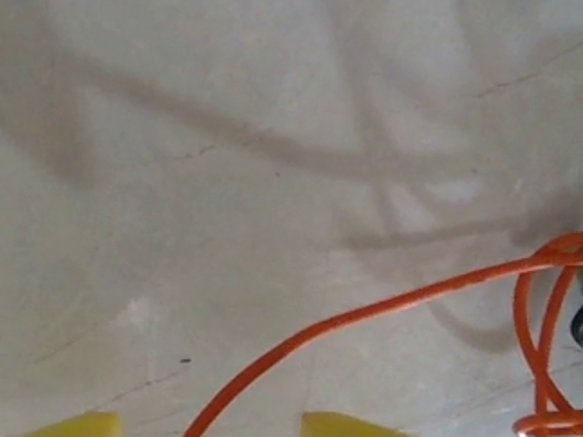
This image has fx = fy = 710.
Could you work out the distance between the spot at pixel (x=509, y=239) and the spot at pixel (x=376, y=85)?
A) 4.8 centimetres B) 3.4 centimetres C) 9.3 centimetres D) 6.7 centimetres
B
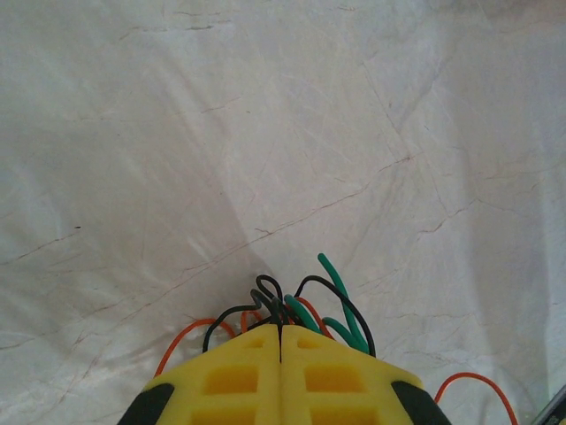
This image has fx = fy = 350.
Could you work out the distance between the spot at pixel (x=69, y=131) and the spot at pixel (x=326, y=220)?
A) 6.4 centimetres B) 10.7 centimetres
B
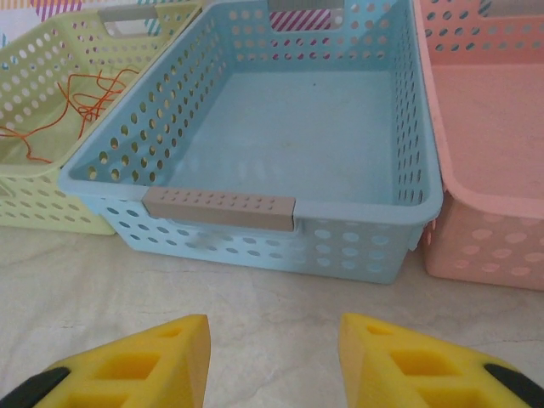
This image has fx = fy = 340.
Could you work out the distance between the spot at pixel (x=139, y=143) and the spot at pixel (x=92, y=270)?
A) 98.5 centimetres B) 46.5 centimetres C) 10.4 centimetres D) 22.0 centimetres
C
